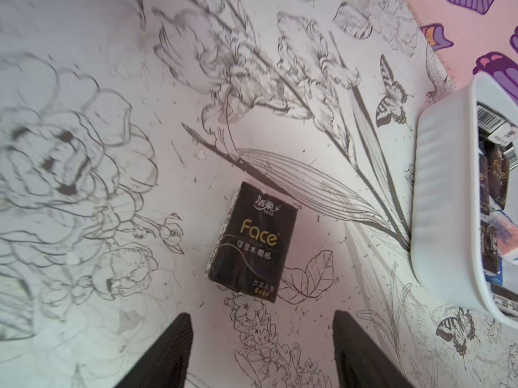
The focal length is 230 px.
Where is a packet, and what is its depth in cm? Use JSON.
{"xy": [251, 242], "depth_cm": 14.4}
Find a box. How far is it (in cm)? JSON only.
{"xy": [442, 209], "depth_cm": 22.1}
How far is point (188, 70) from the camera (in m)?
0.168
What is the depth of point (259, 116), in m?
0.189
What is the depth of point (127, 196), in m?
0.139
